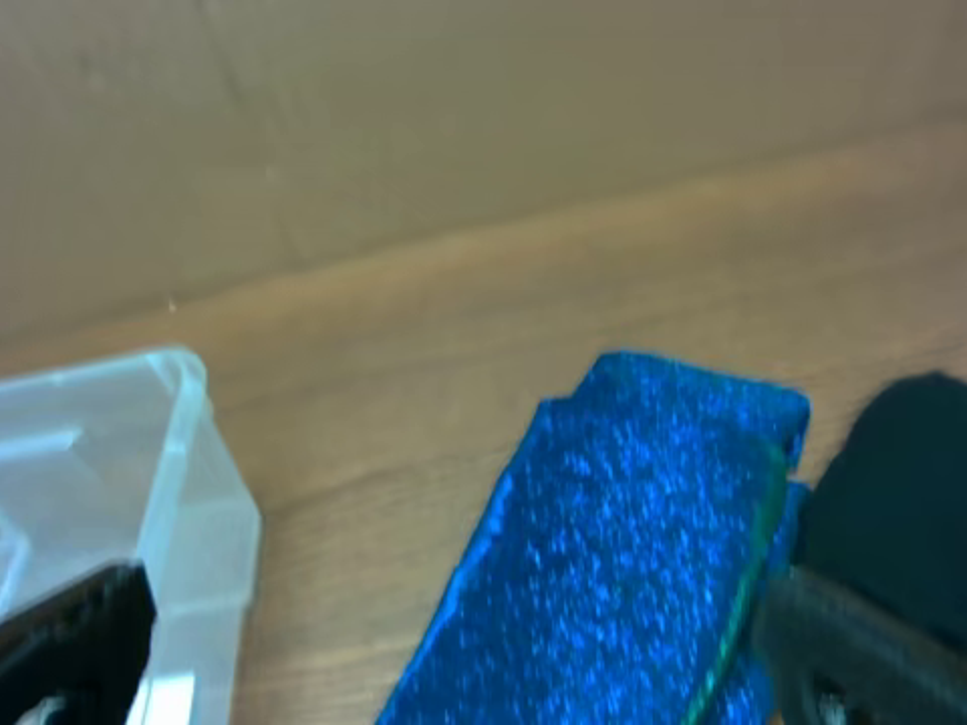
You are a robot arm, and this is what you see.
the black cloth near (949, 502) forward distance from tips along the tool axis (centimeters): 20.2
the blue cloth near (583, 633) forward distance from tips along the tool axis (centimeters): 15.2
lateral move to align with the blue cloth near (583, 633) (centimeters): right: 5.9
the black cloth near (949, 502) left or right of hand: right
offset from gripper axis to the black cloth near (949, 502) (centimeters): right: 25.3; down: 13.3
